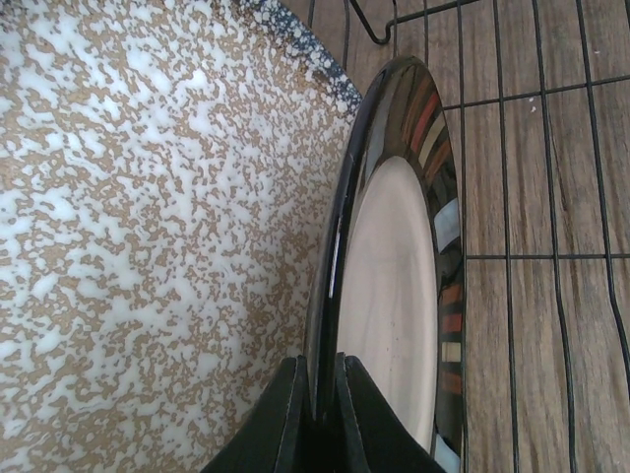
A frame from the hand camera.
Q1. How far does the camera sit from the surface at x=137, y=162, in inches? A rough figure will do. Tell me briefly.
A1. Measured from the camera, the surface at x=137, y=162 is 5 inches away.

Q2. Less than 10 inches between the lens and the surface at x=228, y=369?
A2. Yes

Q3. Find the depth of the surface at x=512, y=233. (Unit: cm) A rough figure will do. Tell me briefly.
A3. The surface at x=512, y=233 has a depth from the camera of 27 centimeters.

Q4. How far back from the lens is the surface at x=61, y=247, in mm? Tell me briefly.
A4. Seen from the camera, the surface at x=61, y=247 lies at a depth of 115 millimeters.

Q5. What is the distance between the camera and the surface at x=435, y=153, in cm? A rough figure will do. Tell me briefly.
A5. Seen from the camera, the surface at x=435, y=153 lies at a depth of 20 centimeters.

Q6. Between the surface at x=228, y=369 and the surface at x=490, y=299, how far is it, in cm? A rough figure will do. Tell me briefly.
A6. The real-world distance between the surface at x=490, y=299 and the surface at x=228, y=369 is approximately 19 centimeters.

